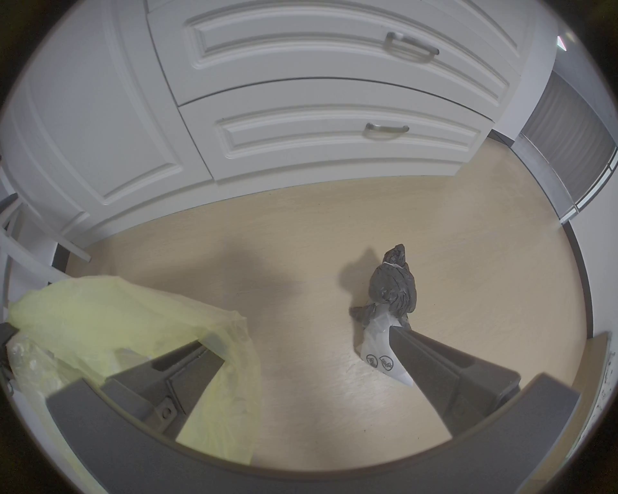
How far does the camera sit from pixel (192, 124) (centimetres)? about 21.5 centimeters
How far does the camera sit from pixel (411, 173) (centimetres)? about 45.3 centimeters
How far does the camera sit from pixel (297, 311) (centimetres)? about 29.9 centimeters
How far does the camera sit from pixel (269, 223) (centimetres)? about 38.5 centimeters
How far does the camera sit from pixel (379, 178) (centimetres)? about 45.3 centimeters
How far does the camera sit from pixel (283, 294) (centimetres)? about 31.3 centimeters
